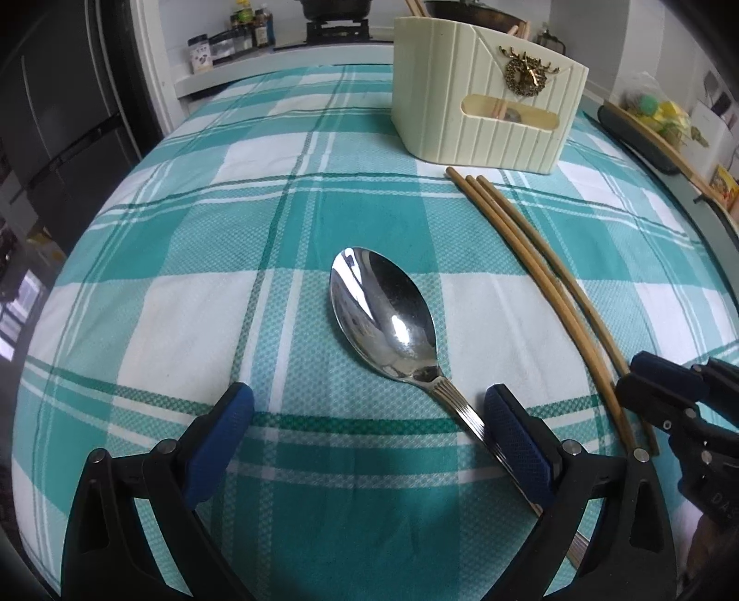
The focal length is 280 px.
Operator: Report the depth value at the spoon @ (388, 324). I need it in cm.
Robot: around 11.7 cm
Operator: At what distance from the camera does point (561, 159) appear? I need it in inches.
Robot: around 9.5 in
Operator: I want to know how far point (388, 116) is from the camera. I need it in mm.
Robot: around 268 mm
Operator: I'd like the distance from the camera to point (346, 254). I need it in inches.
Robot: around 5.0 in
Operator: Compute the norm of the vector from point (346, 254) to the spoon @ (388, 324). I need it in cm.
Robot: around 3.7 cm
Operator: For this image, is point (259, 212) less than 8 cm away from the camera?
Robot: no
